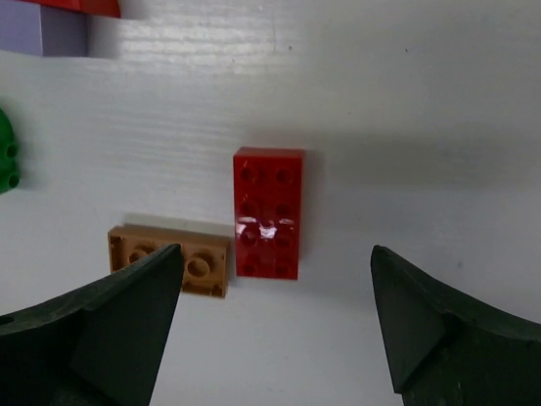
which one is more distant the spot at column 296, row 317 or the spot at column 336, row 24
the spot at column 296, row 317
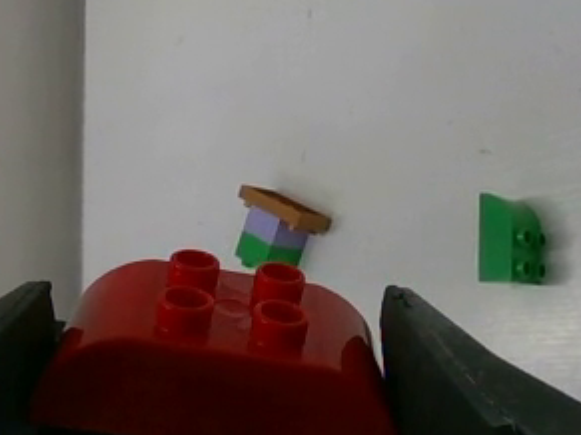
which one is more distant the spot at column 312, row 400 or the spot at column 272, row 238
the spot at column 272, row 238
